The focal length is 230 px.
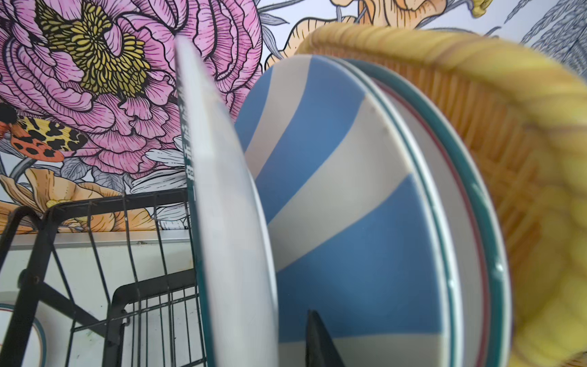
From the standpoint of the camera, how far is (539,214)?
6.3 centimetres

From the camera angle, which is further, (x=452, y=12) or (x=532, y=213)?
(x=452, y=12)

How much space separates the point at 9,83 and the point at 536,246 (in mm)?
443

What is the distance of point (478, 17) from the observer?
1.032 ft

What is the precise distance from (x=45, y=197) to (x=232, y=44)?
0.384 m

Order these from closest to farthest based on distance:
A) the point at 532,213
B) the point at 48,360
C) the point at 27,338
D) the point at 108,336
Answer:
the point at 532,213, the point at 27,338, the point at 108,336, the point at 48,360

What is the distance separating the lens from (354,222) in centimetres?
8.2

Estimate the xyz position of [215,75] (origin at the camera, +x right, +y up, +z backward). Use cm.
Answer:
(-10.0, 12.7, -28.9)

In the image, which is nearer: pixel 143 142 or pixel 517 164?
pixel 517 164

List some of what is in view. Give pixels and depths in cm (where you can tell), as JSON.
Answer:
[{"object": "yellow woven-look plate", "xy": [545, 189], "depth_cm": 6.2}, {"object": "blue-and-white striped plate", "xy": [332, 207]}, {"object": "white plate", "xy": [230, 225]}, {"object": "teal-rimmed plate", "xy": [475, 196], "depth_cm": 6.9}]

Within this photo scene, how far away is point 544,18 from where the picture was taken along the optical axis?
1.095 ft

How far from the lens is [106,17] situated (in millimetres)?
230

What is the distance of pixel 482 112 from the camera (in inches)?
2.89

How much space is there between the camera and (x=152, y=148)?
13.20 inches

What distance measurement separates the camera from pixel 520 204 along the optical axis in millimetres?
68

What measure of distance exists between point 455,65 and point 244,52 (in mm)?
257

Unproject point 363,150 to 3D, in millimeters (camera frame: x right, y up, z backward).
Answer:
(23, 10, -77)

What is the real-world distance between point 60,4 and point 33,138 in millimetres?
175
